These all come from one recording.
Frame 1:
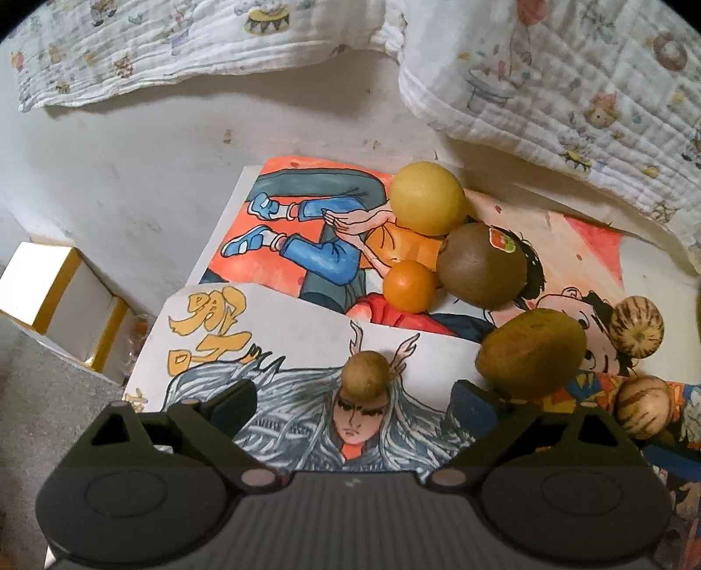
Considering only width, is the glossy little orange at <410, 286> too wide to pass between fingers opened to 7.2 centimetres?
Nope
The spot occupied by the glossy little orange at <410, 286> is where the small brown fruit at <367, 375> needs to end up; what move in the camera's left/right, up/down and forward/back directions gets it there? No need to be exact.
Right by 3 centimetres, up by 5 centimetres, forward by 3 centimetres
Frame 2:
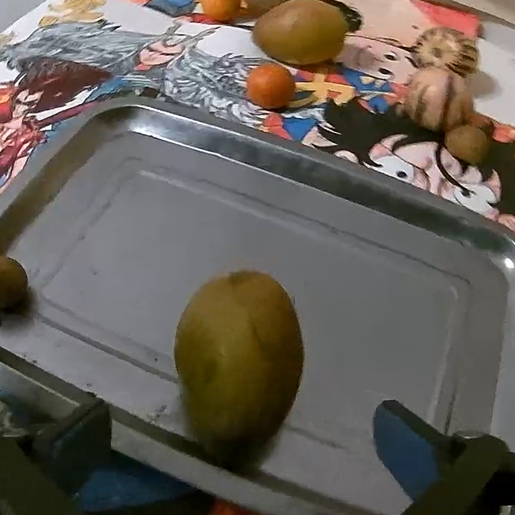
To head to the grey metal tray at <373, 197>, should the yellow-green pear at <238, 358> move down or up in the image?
Up
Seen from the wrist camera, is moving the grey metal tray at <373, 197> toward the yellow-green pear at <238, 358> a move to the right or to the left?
Left
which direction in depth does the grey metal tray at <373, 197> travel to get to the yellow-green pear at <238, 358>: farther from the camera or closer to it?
Closer
